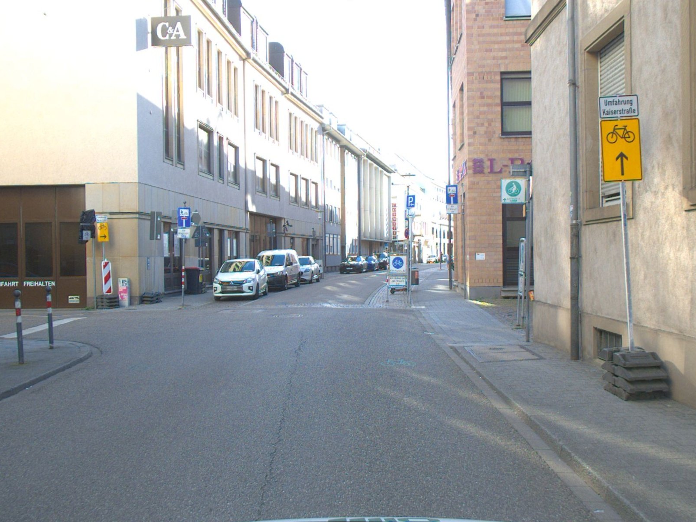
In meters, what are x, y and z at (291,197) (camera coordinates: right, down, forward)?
(-3.94, -4.22, 49.18)

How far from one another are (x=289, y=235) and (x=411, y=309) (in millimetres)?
28106

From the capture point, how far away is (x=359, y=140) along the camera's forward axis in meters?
77.8

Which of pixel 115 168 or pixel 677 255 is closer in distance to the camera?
pixel 677 255

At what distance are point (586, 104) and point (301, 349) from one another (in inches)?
224

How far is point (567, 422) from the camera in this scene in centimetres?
626

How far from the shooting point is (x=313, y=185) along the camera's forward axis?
56.0m

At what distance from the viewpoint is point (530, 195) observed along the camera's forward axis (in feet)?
40.3

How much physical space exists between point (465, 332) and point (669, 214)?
7436 mm

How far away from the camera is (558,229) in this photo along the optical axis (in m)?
10.9

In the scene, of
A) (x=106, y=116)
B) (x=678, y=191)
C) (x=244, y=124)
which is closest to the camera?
(x=678, y=191)

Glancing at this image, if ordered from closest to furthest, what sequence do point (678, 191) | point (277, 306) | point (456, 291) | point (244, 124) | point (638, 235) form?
point (678, 191), point (638, 235), point (277, 306), point (456, 291), point (244, 124)

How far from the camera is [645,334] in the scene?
776cm

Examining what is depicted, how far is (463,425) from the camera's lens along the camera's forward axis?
6518 mm

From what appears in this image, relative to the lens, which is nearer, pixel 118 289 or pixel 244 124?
pixel 118 289

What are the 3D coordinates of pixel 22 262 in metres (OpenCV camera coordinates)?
(-11.38, 0.06, 24.57)

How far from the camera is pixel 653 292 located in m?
7.58

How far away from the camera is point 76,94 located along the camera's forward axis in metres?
24.0

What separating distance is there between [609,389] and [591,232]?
2.57 m

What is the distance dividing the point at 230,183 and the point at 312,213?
19849 millimetres

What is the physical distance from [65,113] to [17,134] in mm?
1796

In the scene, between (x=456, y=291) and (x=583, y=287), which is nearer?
(x=583, y=287)

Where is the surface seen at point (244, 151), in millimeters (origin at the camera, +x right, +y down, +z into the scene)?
(-5731, -5767, 38722)
